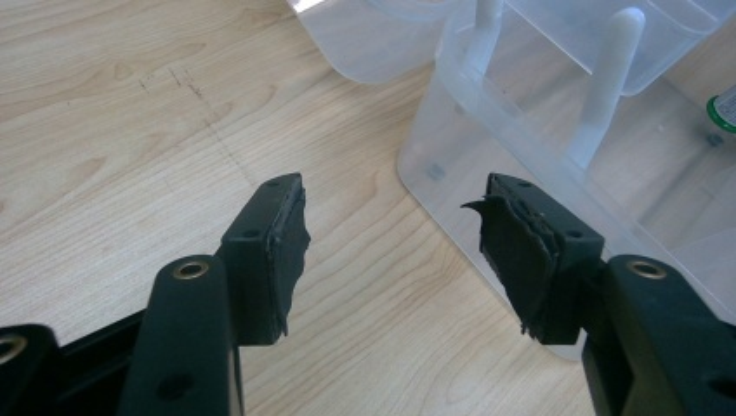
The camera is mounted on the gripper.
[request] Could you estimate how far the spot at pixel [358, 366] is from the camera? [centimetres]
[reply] 19 cm.
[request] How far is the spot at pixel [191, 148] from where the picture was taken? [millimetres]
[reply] 232 mm.
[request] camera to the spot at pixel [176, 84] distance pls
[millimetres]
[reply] 251 mm.
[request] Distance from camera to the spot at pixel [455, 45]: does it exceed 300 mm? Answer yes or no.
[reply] No.
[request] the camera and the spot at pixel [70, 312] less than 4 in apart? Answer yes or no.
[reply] No.
